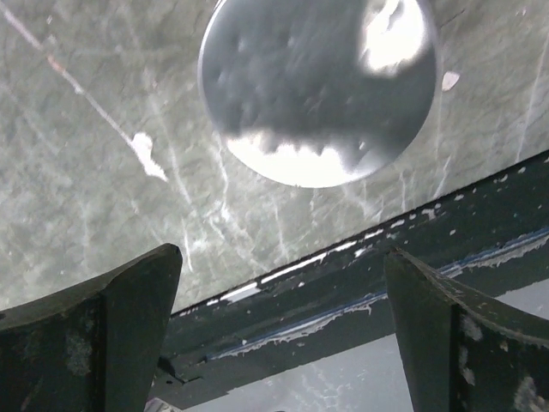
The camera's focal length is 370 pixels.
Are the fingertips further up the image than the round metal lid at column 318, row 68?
no
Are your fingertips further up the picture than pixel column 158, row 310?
yes
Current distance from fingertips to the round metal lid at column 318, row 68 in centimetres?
7 cm
